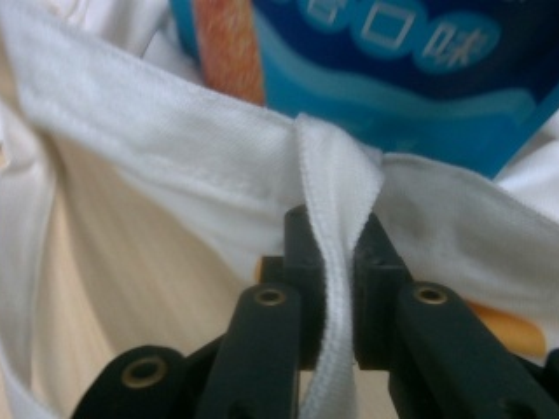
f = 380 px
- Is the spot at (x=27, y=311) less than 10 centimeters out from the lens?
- No.
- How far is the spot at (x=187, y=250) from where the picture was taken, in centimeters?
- 16.9 centimeters or so.
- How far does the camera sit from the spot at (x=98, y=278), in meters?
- Approximately 0.165 meters.
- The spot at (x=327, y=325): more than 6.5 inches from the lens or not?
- No.
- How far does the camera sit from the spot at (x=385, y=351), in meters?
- 0.079 meters, roughly.
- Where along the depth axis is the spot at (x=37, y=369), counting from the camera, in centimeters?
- Depth: 15.1 centimeters.
